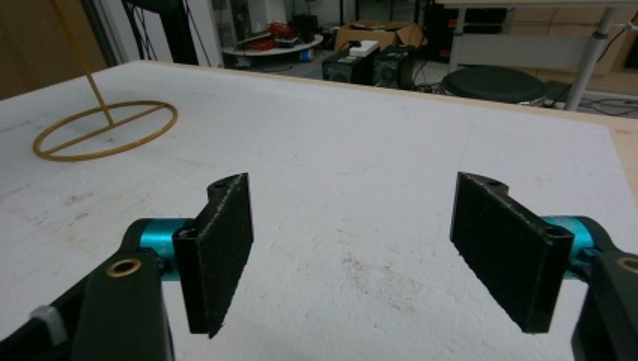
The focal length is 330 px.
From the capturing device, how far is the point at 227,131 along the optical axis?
374 mm

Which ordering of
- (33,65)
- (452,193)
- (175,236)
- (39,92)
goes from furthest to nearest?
(33,65), (39,92), (452,193), (175,236)

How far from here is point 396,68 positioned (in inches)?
61.62

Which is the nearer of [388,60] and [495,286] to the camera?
[495,286]

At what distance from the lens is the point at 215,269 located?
0.076 meters

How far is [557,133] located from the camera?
1.066 ft

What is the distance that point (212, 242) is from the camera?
75 mm

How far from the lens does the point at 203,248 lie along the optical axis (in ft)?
0.231

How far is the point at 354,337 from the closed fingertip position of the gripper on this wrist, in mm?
91

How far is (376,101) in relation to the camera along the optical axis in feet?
1.374

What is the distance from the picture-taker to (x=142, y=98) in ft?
1.594

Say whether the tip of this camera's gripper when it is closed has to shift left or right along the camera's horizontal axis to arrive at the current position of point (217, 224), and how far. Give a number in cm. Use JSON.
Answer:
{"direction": "left", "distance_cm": 3.3}

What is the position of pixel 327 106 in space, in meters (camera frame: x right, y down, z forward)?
(0.011, -0.094, 0.417)

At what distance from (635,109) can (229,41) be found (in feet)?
8.734

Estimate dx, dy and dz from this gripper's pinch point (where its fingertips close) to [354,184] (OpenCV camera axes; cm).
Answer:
(2.1, -0.3, 16.2)

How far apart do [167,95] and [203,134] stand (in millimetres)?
173

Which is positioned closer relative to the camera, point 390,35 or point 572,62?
point 572,62

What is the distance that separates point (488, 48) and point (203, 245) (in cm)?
182.0

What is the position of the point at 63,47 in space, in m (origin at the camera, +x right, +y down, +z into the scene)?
(-0.953, -0.498, 1.216)

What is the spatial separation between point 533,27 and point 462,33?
703 mm

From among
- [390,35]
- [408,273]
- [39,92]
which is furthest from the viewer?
[390,35]

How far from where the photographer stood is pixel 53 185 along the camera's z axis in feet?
0.992

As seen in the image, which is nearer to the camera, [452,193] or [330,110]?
[452,193]

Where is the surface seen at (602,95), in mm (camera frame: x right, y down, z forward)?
(1717, -512, 1962)

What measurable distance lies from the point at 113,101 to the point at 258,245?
0.407m

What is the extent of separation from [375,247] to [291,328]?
7.6 cm

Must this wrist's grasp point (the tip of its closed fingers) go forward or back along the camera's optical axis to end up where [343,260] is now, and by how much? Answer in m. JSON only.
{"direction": "forward", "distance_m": 0.095}
